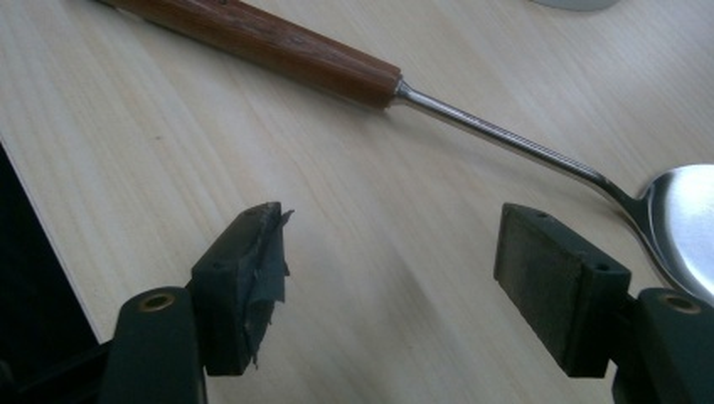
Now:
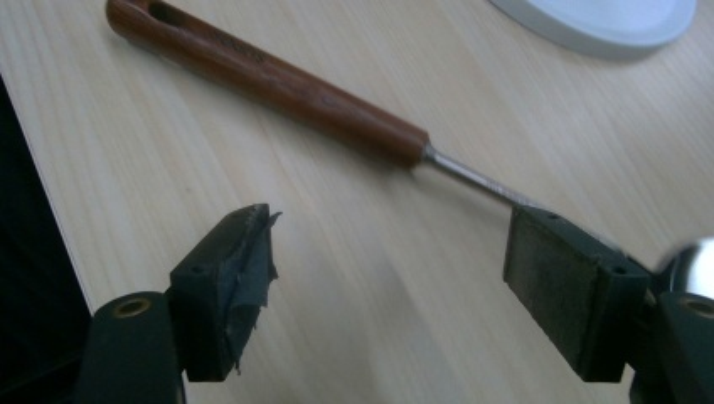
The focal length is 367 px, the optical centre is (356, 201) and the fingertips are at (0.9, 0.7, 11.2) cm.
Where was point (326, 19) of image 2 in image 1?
out of view
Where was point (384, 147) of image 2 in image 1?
[356, 85]
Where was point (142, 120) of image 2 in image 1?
[104, 72]
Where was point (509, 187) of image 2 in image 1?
[484, 123]
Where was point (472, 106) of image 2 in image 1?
[441, 50]
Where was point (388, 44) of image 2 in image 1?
out of view
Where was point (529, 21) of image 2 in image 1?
out of view
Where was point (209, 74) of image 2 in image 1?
[171, 22]
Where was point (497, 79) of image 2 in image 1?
[464, 27]
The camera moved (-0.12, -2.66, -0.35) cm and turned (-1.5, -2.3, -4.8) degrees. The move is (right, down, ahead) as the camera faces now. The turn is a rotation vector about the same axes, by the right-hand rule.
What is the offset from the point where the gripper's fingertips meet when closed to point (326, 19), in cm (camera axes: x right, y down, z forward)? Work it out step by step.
Same point in image 1: out of view, so can't triangulate
Estimated depth ≈ 17.0 cm
Right of the camera = (x - centre x) × depth / focal length = (326 - 356) × 17.0 / 367 = -1.4 cm
Down from the camera = (y - centre y) × depth / focal length = (19 - 201) × 17.0 / 367 = -8.4 cm
Offset = (right, down, depth) - fingertips = (-1.4, -8.4, 17.0) - (0.9, 0.7, 11.2) = (-2.3, -9.1, 5.8) cm
Would the fingertips close on that exact spot? no
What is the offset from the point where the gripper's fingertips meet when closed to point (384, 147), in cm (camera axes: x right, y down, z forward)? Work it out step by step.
Same point in image 1: (356, 85)
Lens distortion: small
Corrected for the turn = (356, 85) rotated by (1.5, 2.3, 4.8) degrees = (381, 75)
Parallax in y = 75 - 147 = -72 px
Pixels from centre = 75 - 201 = -126 px
Depth = (focal length × move down - pixels from centre × move ahead) / parallax = (367 × (-2.66) - (-126) × (-0.35)) / (-72) = (-976.22 - 44.1) / (-72) = -1020.32 / (-72) = 14.2 cm
Right of the camera = (x - centre x) × depth / focal length = (384 - 356) × 14.2 / 367 = 1.1 cm
Down from the camera = (y - centre y) × depth / focal length = (147 - 201) × 14.2 / 367 = -2.1 cm
Offset = (right, down, depth) - fingertips = (1.1, -2.1, 14.2) - (0.9, 0.7, 11.2) = (0.2, -2.8, 3.0) cm
Would the fingertips close on that exact spot? no
